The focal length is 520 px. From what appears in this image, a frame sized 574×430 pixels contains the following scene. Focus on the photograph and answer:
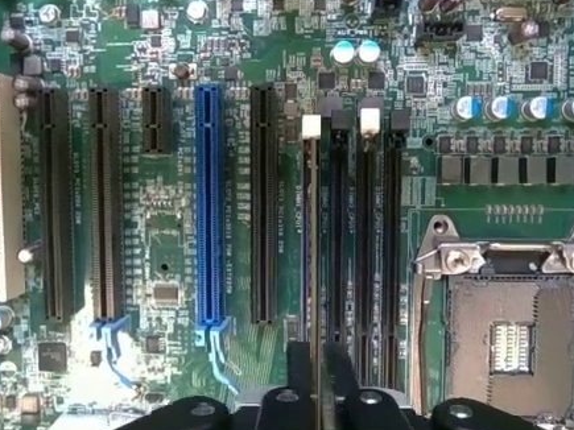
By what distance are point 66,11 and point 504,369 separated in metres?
0.220

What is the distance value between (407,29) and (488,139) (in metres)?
0.052

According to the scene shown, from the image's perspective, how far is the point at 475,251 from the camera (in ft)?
0.647

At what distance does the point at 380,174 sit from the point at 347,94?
3.3cm

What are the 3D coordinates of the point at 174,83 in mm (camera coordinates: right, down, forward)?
(-44, -51, 200)

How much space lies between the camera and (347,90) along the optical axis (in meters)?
0.197

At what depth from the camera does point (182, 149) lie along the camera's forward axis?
0.202 meters

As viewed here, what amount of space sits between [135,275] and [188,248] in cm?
2.4

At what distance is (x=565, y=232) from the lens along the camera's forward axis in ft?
0.650

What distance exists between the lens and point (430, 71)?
19.5cm

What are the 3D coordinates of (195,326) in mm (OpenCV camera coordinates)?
(-36, 44, 206)

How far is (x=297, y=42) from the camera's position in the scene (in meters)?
0.196

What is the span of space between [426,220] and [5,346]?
17.5cm

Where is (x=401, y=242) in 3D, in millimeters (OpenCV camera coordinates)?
(44, 10, 201)

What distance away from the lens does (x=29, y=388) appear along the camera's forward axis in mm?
212

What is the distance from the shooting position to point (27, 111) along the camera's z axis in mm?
200

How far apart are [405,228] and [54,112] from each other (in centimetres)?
14.1

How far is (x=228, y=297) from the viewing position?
8.10 inches
